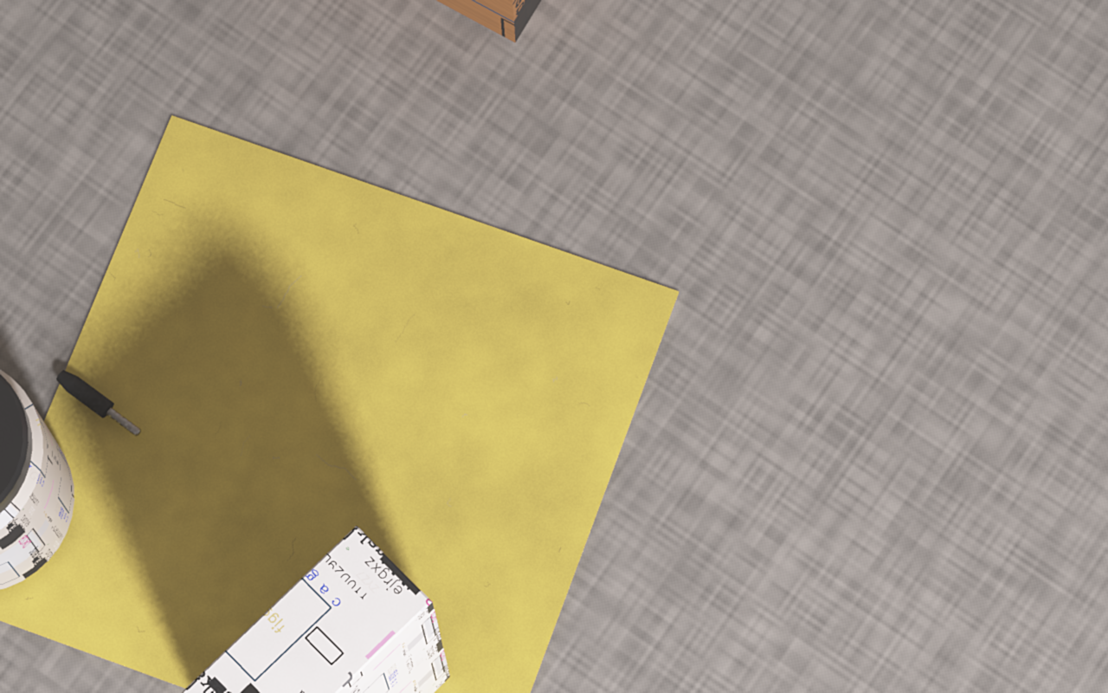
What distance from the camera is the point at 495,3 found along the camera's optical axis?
5.150ft

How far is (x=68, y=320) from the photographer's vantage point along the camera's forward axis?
157.4 cm

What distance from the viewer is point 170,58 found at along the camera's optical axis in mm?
1607

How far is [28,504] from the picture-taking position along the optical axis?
4.773 feet

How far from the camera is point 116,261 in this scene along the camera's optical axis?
1579mm

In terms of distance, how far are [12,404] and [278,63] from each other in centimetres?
24.7

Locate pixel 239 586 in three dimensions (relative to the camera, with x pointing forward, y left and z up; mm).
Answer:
(1538, 141, -107)

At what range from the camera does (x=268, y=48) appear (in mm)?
1608

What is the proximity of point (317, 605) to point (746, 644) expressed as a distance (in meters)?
0.248

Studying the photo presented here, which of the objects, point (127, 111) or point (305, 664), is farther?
point (127, 111)

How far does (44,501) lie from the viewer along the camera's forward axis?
58.21 inches

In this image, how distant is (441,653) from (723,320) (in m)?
0.218

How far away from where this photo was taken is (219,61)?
160.6 centimetres

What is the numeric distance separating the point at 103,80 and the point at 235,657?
36.0cm

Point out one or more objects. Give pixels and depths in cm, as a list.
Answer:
- plug [93,399]: 155.3 cm

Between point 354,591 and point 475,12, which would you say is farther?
point 475,12

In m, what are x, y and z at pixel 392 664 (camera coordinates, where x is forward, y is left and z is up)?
(1.397, 0.066, -0.129)

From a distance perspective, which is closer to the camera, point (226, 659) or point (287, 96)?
point (226, 659)
